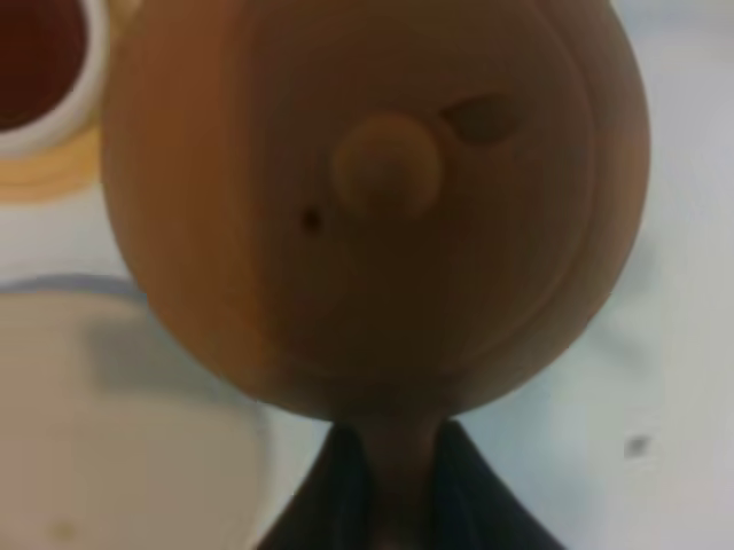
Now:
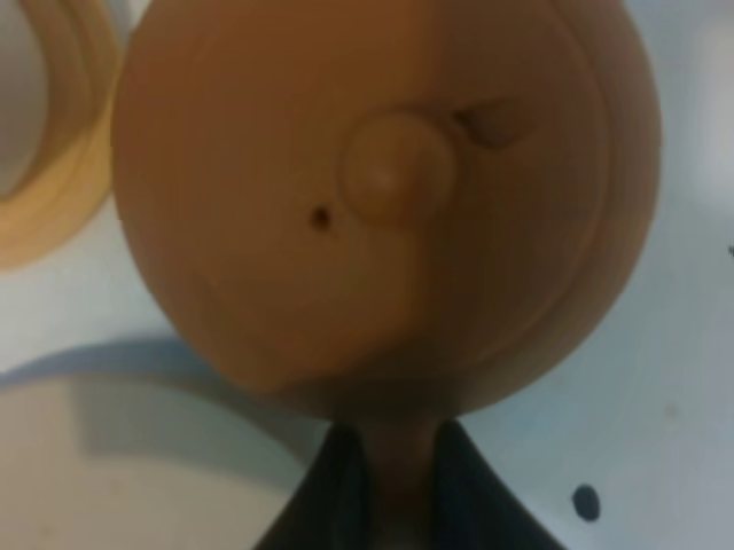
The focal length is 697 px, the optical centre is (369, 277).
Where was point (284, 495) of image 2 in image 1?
[182, 420]
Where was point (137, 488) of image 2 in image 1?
[71, 396]
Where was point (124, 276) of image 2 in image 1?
[95, 233]
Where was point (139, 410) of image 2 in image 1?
[87, 336]
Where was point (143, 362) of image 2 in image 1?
[96, 301]
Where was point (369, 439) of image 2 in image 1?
on the gripper
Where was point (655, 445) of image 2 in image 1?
hidden
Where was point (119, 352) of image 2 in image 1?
[79, 289]
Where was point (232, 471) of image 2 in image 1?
[147, 395]
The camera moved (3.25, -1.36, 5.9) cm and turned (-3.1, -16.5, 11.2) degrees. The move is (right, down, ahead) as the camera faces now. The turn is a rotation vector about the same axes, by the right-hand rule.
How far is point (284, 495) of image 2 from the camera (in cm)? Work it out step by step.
Match in image 1: (182, 420)
Lens distortion: small
With the camera's turn undone = (182, 420) rotated by (3.1, 16.5, -11.2) degrees = (413, 391)
Shift in x = 413 - 284 = 129 px
Pixels from centre = 413 - 369 = 44 px
Depth = (focal length * move right - pixels from centre * move ahead) / shift = (697 * 3.25 - 44 * 5.9) / 129 = (2265.25 - 259.6) / 129 = 2005.65 / 129 = 15.5 cm
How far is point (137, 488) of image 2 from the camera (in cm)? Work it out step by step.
Match in image 1: (71, 396)
Lens distortion: small
With the camera's turn undone = (71, 396) rotated by (3.1, 16.5, -11.2) degrees = (310, 383)
Shift in x = 310 - 137 = 173 px
Pixels from centre = 310 - 369 = -59 px
Depth = (focal length * move right - pixels from centre * move ahead) / shift = (697 * 3.25 - (-59) * 5.9) / 173 = (2265.25 - (-348.1)) / 173 = 2613.35 / 173 = 15.1 cm
